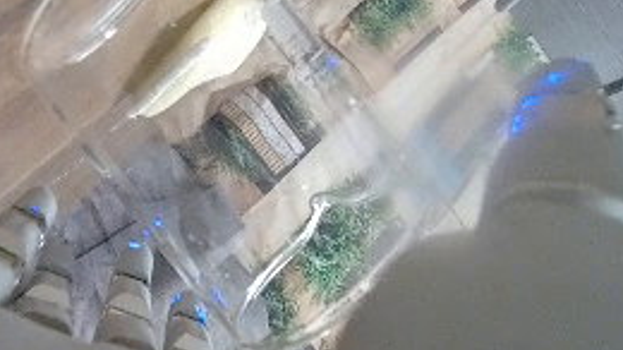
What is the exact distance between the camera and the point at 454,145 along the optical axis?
100.8 cm

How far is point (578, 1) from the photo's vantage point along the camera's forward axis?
7.301ft

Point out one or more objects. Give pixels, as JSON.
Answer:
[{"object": "beaker", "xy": [216, 77]}]

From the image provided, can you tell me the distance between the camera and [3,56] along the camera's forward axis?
12.0 cm

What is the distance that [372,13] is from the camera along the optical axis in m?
1.003

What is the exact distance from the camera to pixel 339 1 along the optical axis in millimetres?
957
